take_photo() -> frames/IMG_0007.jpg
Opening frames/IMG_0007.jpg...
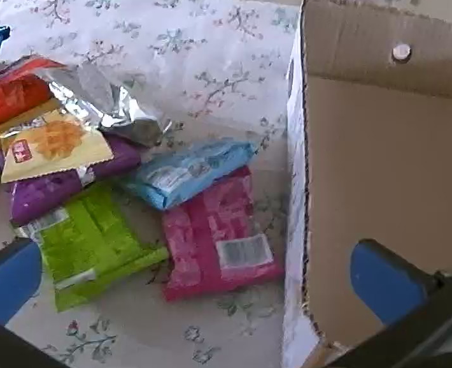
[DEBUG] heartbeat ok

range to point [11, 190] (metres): 0.309
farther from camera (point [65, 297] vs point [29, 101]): point [29, 101]
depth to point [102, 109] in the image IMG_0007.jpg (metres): 0.279
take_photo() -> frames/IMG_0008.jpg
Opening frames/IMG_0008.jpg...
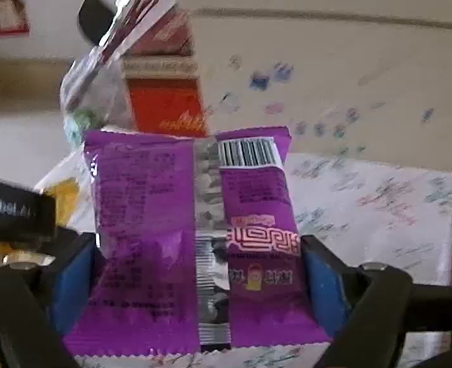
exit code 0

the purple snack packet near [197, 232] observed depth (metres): 0.136
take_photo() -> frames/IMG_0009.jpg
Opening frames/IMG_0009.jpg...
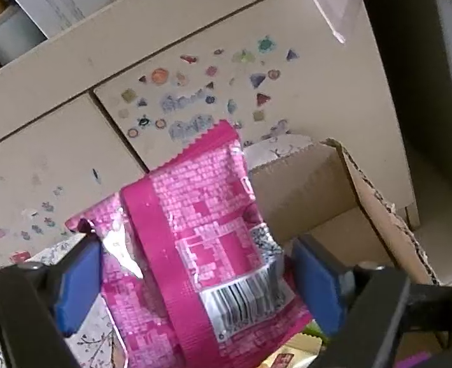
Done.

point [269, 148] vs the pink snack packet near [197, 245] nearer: pink snack packet near [197, 245]
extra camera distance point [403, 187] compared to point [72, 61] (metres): 0.189
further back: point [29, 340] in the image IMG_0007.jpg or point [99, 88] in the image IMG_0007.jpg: point [99, 88] in the image IMG_0007.jpg
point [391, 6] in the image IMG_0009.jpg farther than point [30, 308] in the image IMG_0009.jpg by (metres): 0.460
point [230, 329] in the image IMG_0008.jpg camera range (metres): 0.122
